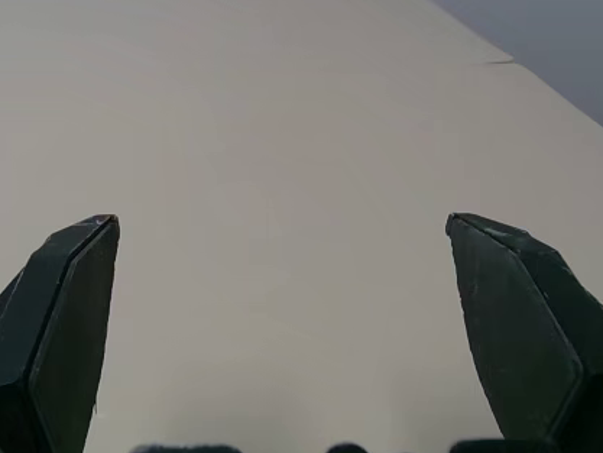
<question>How far is pixel x=450, y=184 from where the picture was taken? (in centimeters) Number only.</question>
<answer>32.2</answer>
<question>What depth would a depth sensor at the camera report for pixel x=110, y=47? (in centimeters) Number only.</question>
<answer>46.0</answer>
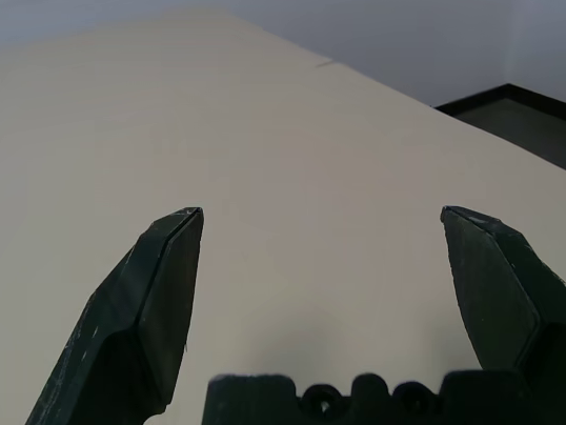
<question>How far is pixel x=241, y=153 from where the picture was taken? (in centimeters) Number only.</question>
<answer>34.7</answer>
<question>What depth would a depth sensor at the camera report for pixel x=289, y=52? (in centimeters) Number only.</question>
<answer>57.1</answer>
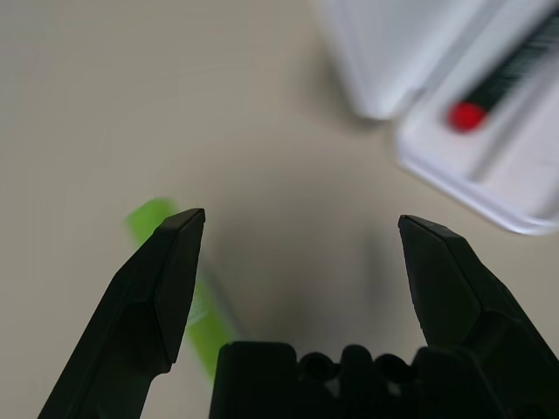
<question>How far is pixel x=429, y=108 from where the picture was taken? (in centimeters) Number only.</question>
<answer>17.5</answer>
<question>What depth would a depth sensor at the camera report for pixel x=496, y=305? (in centimeters) Number only.</question>
<answer>7.2</answer>
